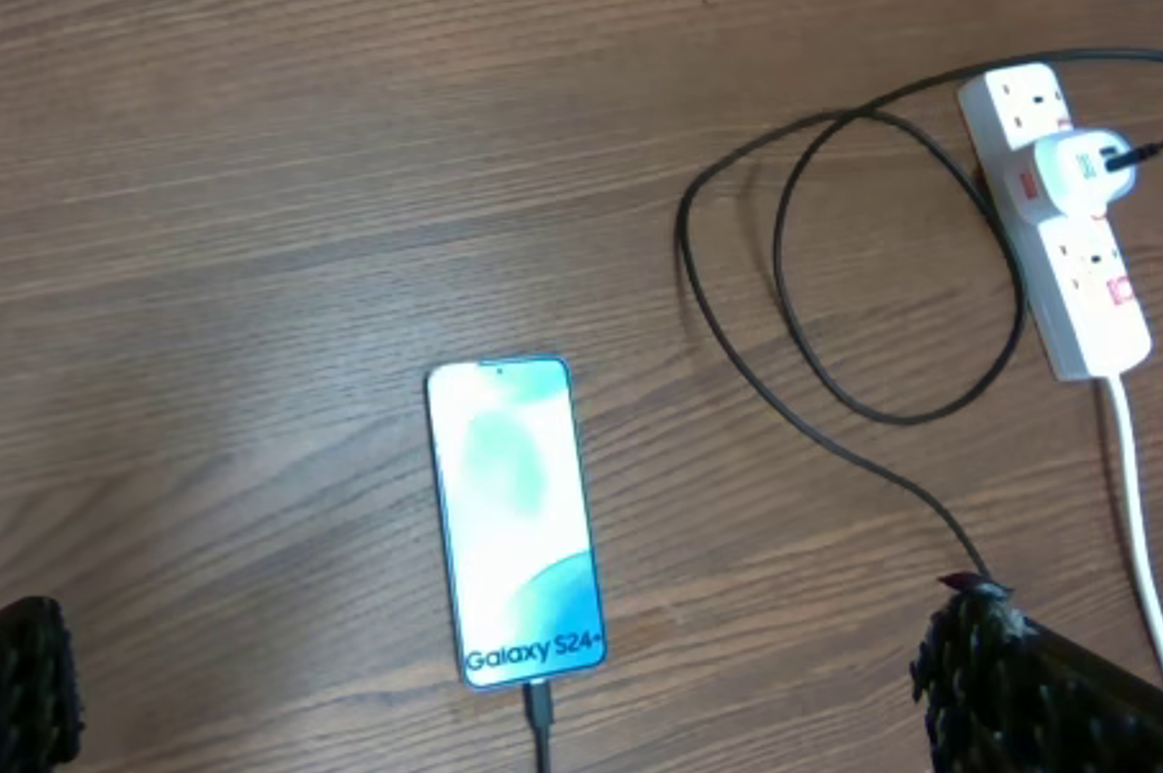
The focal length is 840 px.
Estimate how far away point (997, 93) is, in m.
0.524
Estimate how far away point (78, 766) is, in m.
0.359
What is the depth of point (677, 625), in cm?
43.9
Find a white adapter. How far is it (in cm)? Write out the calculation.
Location: (1051, 183)
Edge pixels: (1024, 68), (1129, 367)
Span in the image = √((1129 − 1024)² + (367 − 68)²) = 317 px
Physical span ≈ 20.1 cm
Depth = focal length × physical span ÷ span in the image = 840 × 20.1 ÷ 317 = 53.3 cm
